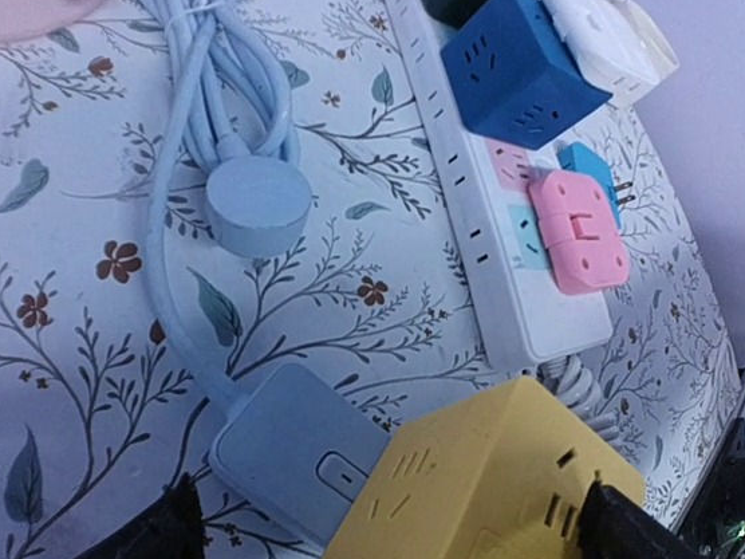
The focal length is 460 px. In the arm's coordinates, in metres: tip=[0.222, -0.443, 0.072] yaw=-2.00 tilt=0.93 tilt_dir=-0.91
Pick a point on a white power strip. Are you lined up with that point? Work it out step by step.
White power strip: pixel (532, 323)
Going straight down, the gripper lands at: (391, 518)
Error right in the image: about 0.100 m
Error up in the image: about 0.069 m
Image right, in the arm's axes = (cos(yaw), sin(yaw)) = (cos(-2.00), sin(-2.00)) = (-0.416, -0.909)
Image up, in the arm's axes = (-sin(yaw), cos(yaw)) = (0.909, -0.416)
Move = error right * image right + error up * image up = 0.100 * (-0.416, -0.909) + 0.069 * (0.909, -0.416) = (0.021, -0.120) m
New position = tip + move = (0.222, -0.443) + (0.021, -0.120) = (0.243, -0.563) m
Length of the move = sqrt(0.021^2 + (-0.120)^2) = 0.122 m
Lined up (within 0.02 m)? 0.122 >= 0.02, so no
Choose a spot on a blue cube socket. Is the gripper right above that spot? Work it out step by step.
Blue cube socket: pixel (520, 91)
Going straight down, the gripper lands at: (391, 518)
Error right in the image: about 0.073 m
Error up in the image: about 0.165 m
Image right, in the arm's axes = (cos(yaw), sin(yaw)) = (cos(-2.00), sin(-2.00)) = (-0.416, -0.909)
Image up, in the arm's axes = (-sin(yaw), cos(yaw)) = (0.909, -0.416)
Move = error right * image right + error up * image up = 0.073 * (-0.416, -0.909) + 0.165 * (0.909, -0.416) = (0.120, -0.135) m
New position = tip + move = (0.222, -0.443) + (0.120, -0.135) = (0.342, -0.578) m
Length of the move = sqrt(0.120^2 + (-0.135)^2) = 0.181 m
Lined up (within 0.02 m)? 0.181 >= 0.02, so no
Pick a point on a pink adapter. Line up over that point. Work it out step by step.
Pink adapter: pixel (583, 240)
Going straight down, the gripper lands at: (391, 518)
Error right in the image: about 0.129 m
Error up in the image: about 0.112 m
Image right, in the arm's axes = (cos(yaw), sin(yaw)) = (cos(-2.00), sin(-2.00)) = (-0.416, -0.909)
Image up, in the arm's axes = (-sin(yaw), cos(yaw)) = (0.909, -0.416)
Move = error right * image right + error up * image up = 0.129 * (-0.416, -0.909) + 0.112 * (0.909, -0.416) = (0.048, -0.164) m
New position = tip + move = (0.222, -0.443) + (0.048, -0.164) = (0.270, -0.607) m
Length of the move = sqrt(0.048^2 + (-0.164)^2) = 0.171 m
Lined up before moving (within 0.02 m)? 0.171 >= 0.02, so no
